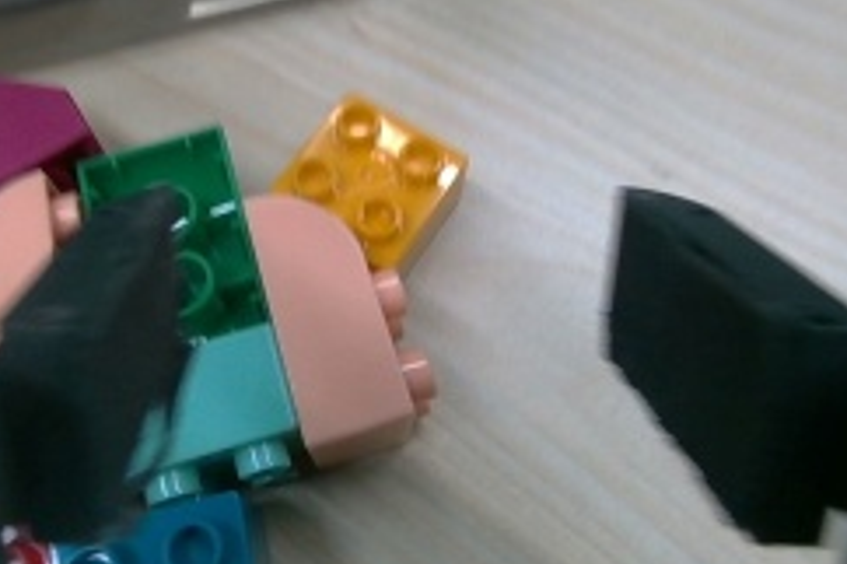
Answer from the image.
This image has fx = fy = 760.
Keeping the pink rounded brick at column 334, row 327 where it is, which way must the blue brick at column 162, row 558 be moved to reach it, right or left? right
Looking at this image, is the pink rounded brick at column 334, row 327 too wide for a gripper whose fingers open to 9 mm? Return a boolean. True
The pink rounded brick at column 334, row 327 is the goal: which vertical direction on screen gets the blue brick at column 162, row 558 there? up
